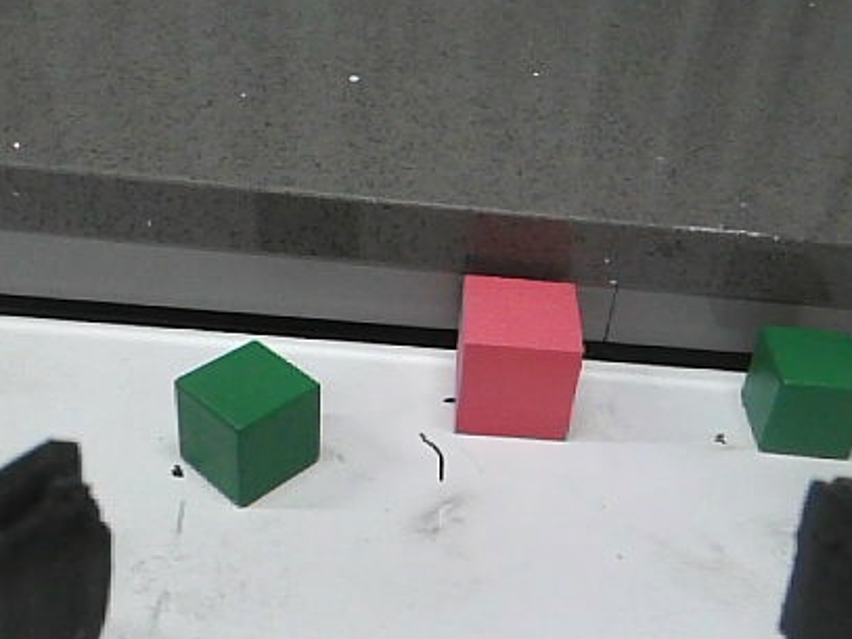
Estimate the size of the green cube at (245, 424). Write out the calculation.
Actual size ≈ 7.5 cm
Endpoints: (183, 456), (320, 387)
Size in the image = √((320 - 183)² + (456 - 387)²) = 153 px
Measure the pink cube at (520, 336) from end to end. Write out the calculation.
Actual size ≈ 7.9 cm
Endpoints: (512, 434), (525, 282)
Size in the image = √((525 - 512)² + (434 - 282)²) = 153 px
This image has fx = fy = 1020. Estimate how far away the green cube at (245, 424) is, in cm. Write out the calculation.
Depth = focal length · actual size / size in the image = 1020 · 7.5 / 153 = 50.0 cm
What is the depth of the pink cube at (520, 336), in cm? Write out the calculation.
Depth = focal length · actual size / size in the image = 1020 · 7.9 / 153 = 52.7 cm
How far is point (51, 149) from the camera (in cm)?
53.9
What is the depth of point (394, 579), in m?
0.451
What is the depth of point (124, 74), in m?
0.623
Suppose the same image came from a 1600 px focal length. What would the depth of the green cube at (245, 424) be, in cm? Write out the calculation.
Depth = focal length · actual size / size in the image = 1600 · 7.5 / 153 = 78.4 cm
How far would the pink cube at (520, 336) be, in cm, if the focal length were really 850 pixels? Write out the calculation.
Depth = focal length · actual size / size in the image = 850 · 7.9 / 153 = 43.9 cm
